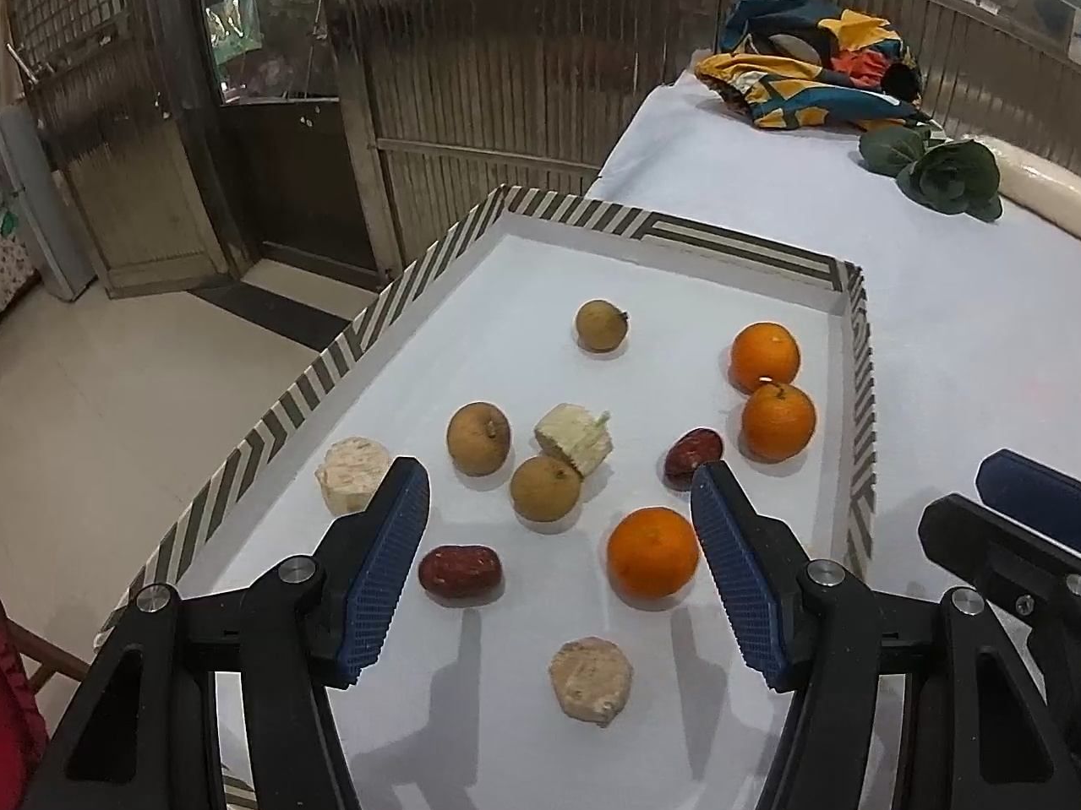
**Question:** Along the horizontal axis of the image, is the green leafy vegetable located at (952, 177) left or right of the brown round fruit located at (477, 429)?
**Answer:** Right.

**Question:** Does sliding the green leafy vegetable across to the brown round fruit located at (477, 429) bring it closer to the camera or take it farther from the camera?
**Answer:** Closer.

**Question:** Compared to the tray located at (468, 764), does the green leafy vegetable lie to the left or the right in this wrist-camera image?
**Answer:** Right.

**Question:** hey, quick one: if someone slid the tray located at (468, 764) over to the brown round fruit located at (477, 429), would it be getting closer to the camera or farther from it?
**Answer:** Farther.

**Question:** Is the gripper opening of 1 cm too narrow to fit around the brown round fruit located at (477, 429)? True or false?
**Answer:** True.

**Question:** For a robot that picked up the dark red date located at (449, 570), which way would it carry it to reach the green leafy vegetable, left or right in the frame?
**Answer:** Right.

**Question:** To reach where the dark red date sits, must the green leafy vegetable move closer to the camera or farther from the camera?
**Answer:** Closer.

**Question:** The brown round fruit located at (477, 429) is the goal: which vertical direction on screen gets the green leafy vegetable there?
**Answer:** Down.

